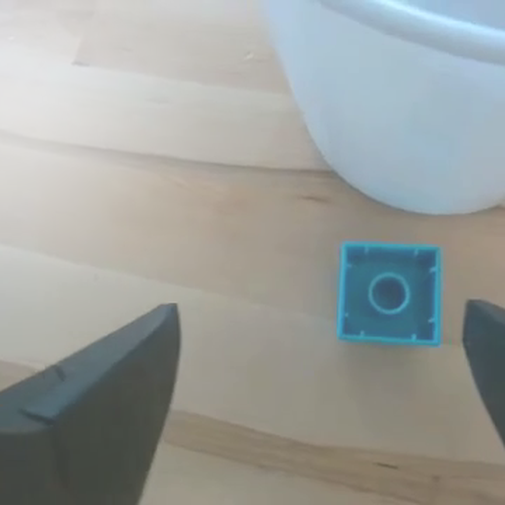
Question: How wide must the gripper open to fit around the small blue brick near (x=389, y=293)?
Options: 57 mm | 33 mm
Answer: 33 mm

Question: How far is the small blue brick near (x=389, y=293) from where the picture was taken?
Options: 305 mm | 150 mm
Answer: 150 mm

